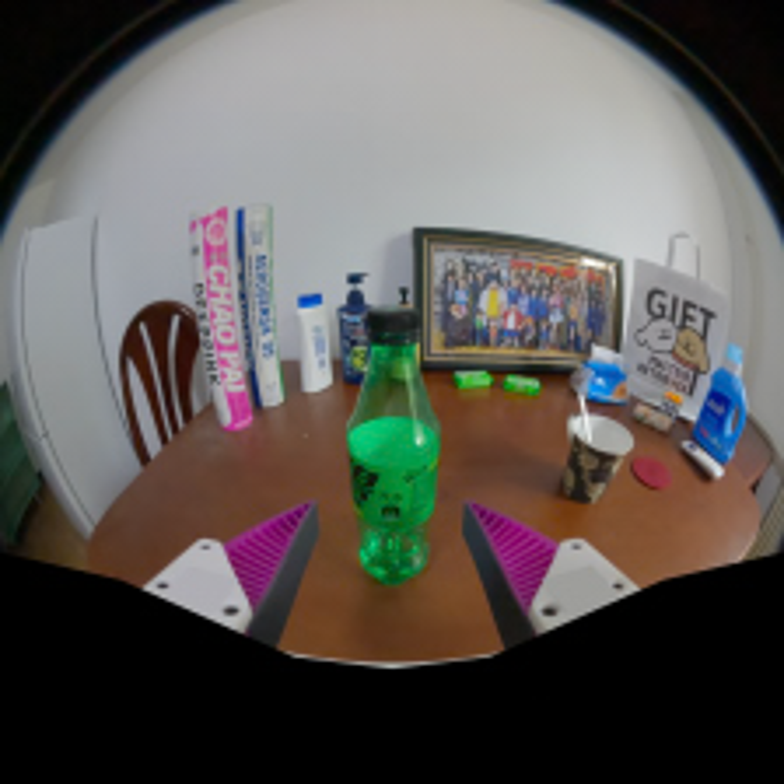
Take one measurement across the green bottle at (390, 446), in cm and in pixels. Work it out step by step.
Real size ~ 5.8 cm
Edge pixels: (348, 446), (439, 446)
Apparent size = 439 - 348 = 91 px
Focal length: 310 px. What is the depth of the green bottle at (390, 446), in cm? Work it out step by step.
Depth = focal length * real size / apparent size = 310 * 5.8 / 91 = 19.8 cm
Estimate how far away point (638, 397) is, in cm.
60.3
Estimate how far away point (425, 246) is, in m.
0.66
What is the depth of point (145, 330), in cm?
65.5
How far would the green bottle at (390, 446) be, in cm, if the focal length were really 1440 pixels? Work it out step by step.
Depth = focal length * real size / apparent size = 1440 * 5.8 / 91 = 91.8 cm
